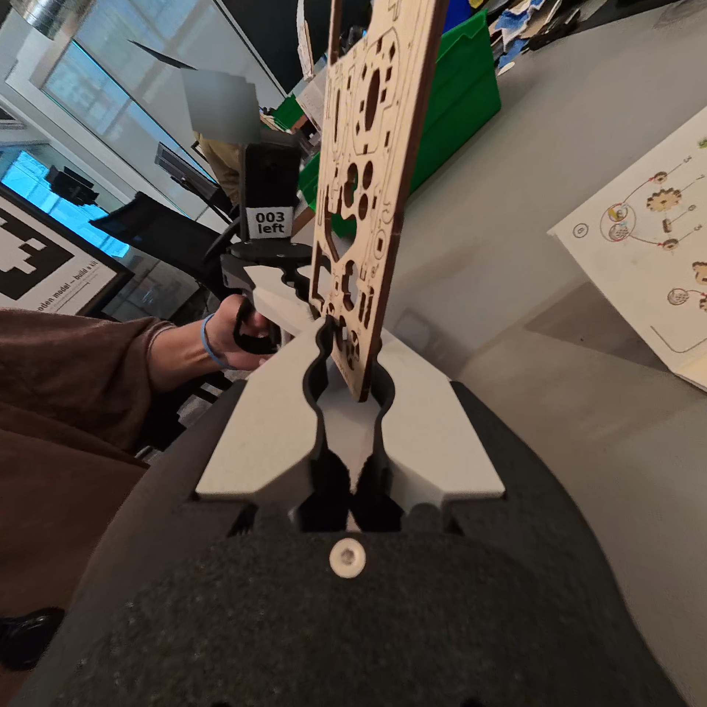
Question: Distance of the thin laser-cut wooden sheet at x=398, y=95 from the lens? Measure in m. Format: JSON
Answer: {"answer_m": 0.086}

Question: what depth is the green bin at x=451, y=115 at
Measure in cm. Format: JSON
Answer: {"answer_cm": 39.3}

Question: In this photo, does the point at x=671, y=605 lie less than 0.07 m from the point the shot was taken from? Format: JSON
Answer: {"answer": false}

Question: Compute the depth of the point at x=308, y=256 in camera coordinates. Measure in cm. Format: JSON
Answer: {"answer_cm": 24.6}

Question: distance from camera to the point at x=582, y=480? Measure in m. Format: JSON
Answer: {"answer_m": 0.140}

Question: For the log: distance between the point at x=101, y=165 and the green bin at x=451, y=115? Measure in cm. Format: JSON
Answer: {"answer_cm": 544.0}

